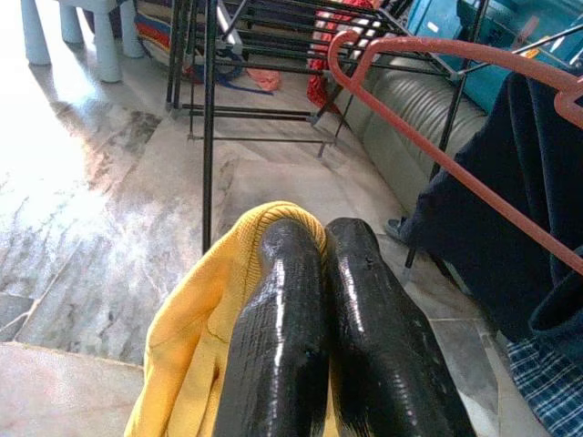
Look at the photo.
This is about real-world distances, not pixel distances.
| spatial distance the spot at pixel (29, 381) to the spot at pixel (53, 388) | 4.3 centimetres |
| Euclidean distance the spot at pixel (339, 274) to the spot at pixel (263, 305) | 1.8 centimetres |
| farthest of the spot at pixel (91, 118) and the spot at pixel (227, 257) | the spot at pixel (91, 118) |
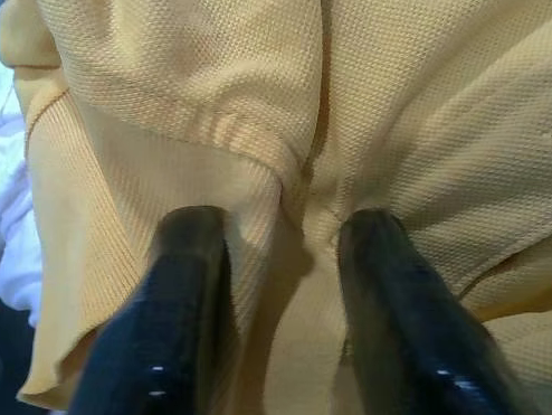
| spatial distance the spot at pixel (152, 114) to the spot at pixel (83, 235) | 4.5 centimetres |
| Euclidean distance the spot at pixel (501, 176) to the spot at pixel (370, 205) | 2.6 centimetres |
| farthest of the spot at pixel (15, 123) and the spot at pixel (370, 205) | the spot at pixel (15, 123) |
